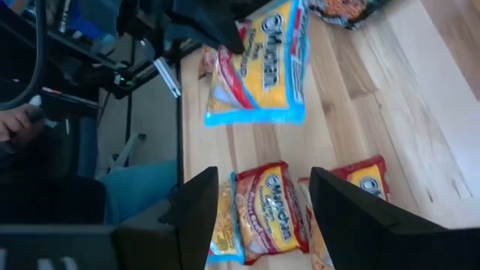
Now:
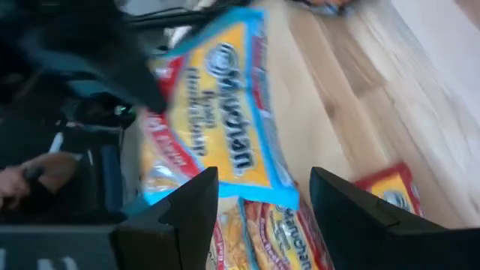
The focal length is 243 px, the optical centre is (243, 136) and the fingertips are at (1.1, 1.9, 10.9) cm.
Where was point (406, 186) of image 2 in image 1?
[381, 176]
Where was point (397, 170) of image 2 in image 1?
[375, 163]
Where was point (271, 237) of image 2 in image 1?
[257, 209]
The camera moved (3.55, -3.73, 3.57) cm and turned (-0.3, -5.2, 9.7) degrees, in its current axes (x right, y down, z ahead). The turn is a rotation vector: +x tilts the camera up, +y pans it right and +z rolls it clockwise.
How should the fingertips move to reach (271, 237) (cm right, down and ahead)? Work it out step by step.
Same point in image 1: (257, 209)
Lens distortion: small
Without the rotation = (257, 209) rotated by (0.3, 5.2, -9.7) degrees = (291, 203)
Shift in y = 203 - 237 = -34 px
Pixels from centre = 203 - 136 = 67 px
Depth = (focal length * move down - pixels from centre * move ahead) / shift = (243 * (-3.73) - 67 * 3.57) / (-34) = (-906.39 - 239.19) / (-34) = -1145.58 / (-34) = 33.7 cm
Right of the camera = (x - centre x) * depth / focal length = (271 - 243) * 33.7 / 243 = 3.9 cm
Down from the camera = (y - centre y) * depth / focal length = (237 - 136) * 33.7 / 243 = 14.0 cm
From the fingertips = (right, down, depth) - fingertips = (3.9, 14.0, 33.7) - (1.1, 1.9, 10.9) = (2.8, 12.1, 22.8) cm
Between the fingers? no
